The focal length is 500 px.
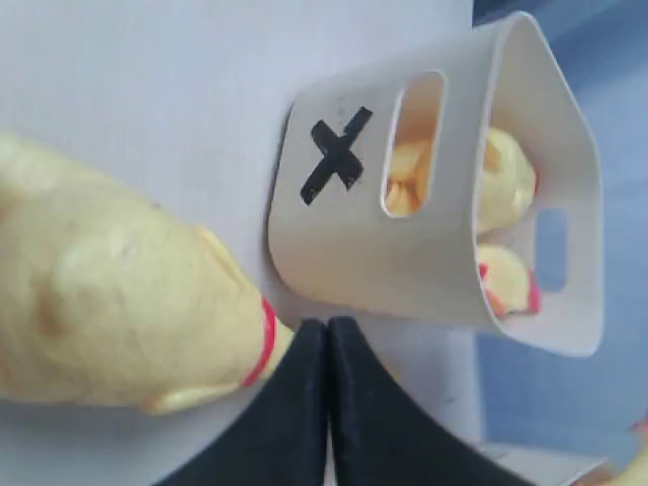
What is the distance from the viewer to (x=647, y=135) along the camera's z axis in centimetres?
61.9

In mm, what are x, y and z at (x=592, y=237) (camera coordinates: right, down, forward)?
(223, 12, 415)

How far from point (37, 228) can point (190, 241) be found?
0.176 feet

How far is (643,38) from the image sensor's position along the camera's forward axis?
67.1cm

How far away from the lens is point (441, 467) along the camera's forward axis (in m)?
0.062

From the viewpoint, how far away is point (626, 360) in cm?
57.8

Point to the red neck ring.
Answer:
[269,337]

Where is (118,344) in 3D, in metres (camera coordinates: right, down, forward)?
(-0.070, 0.042, 0.172)

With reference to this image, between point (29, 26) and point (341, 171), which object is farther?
point (341, 171)

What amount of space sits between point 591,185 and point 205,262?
1.146 feet

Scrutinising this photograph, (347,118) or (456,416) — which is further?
(456,416)

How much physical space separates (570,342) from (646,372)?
0.951 ft

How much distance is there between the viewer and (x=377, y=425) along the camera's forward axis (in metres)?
0.074

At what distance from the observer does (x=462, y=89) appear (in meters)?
0.237

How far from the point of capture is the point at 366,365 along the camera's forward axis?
0.305ft

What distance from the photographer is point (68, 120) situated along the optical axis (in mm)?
227

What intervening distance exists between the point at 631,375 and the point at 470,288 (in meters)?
0.474
